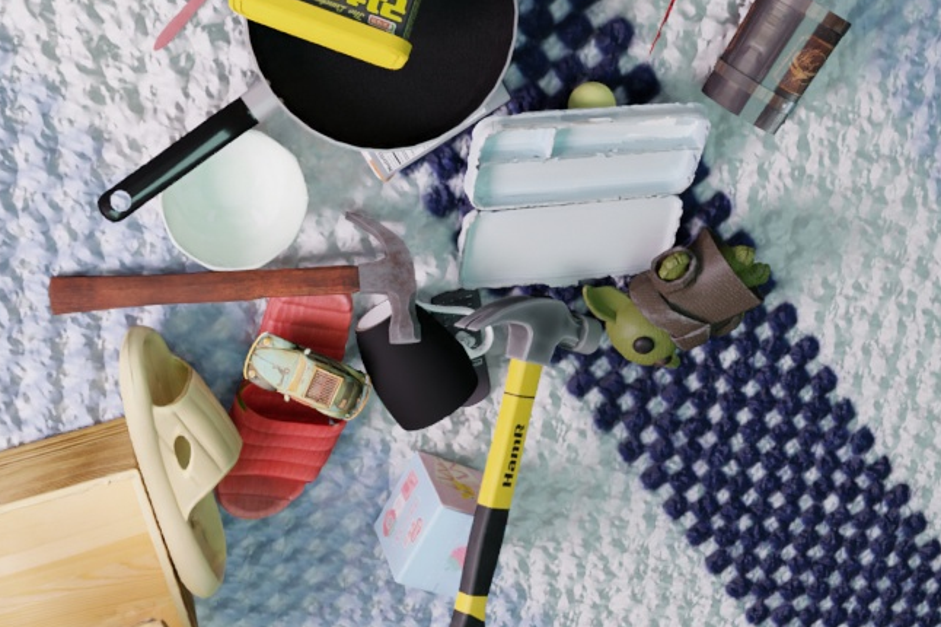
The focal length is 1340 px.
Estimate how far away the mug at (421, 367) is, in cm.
117.4
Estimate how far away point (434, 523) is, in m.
1.221
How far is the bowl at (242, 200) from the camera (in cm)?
106.5
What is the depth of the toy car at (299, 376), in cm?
112.6
